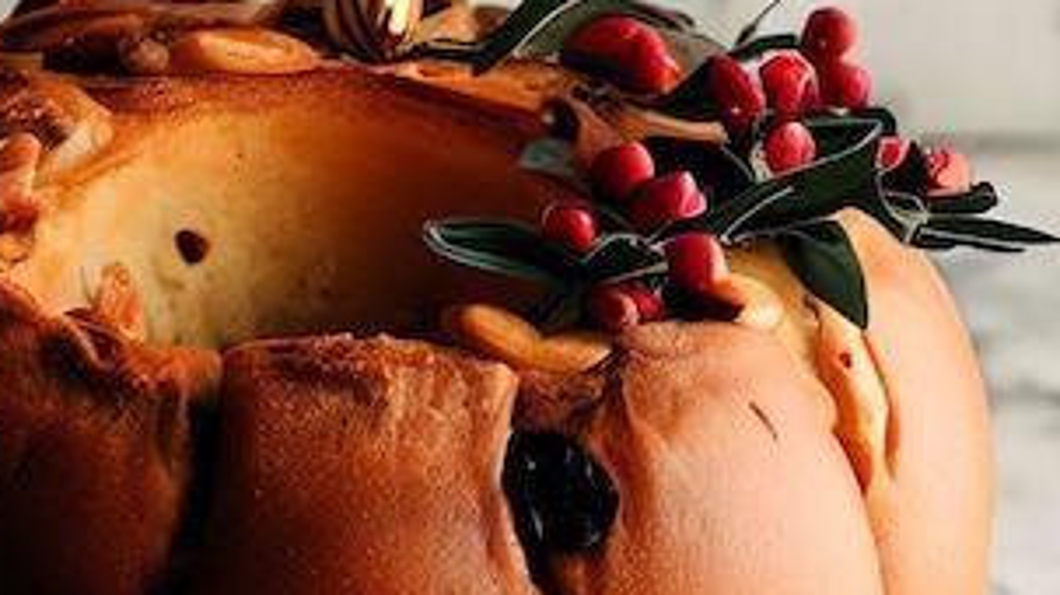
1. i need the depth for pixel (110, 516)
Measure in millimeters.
About 771mm.
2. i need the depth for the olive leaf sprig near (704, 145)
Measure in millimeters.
About 847mm.
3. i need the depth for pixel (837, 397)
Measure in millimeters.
About 815mm.
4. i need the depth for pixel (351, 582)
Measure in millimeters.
About 767mm.
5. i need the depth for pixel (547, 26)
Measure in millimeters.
About 866mm.
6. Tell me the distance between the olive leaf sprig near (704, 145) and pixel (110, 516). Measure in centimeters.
About 12.7cm.
